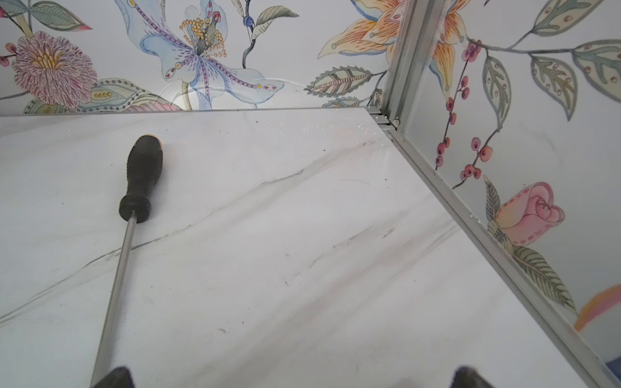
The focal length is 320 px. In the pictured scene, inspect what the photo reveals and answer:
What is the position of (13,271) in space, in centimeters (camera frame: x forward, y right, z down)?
(20.9, -20.7, 5.1)

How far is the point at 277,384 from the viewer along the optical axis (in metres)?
0.181

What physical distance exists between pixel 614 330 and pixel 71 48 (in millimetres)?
604

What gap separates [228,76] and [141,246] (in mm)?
288

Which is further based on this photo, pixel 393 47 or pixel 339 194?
pixel 393 47

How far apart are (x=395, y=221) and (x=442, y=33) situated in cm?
27.2

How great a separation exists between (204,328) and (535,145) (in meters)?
0.326

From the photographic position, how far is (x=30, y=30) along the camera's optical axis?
360 millimetres

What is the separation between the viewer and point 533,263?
32.7 centimetres

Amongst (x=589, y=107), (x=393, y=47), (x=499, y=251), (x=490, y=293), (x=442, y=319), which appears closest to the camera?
(x=442, y=319)

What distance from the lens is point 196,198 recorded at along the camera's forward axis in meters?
0.288

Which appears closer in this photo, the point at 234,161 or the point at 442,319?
the point at 442,319

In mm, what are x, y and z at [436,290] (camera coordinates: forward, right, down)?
(246, 92, 67)

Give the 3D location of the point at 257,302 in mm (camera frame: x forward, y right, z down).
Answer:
(218, -37, 70)

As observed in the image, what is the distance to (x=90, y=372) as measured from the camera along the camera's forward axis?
6.74 inches

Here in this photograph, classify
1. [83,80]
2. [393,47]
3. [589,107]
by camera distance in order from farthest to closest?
[393,47]
[83,80]
[589,107]

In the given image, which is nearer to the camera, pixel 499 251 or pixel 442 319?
pixel 442 319

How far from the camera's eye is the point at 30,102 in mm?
394

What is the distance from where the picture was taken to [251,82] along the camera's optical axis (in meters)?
0.466

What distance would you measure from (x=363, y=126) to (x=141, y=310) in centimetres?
32.4

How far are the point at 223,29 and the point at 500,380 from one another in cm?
44.1

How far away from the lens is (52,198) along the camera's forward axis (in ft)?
0.872

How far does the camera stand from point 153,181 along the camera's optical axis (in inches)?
10.95
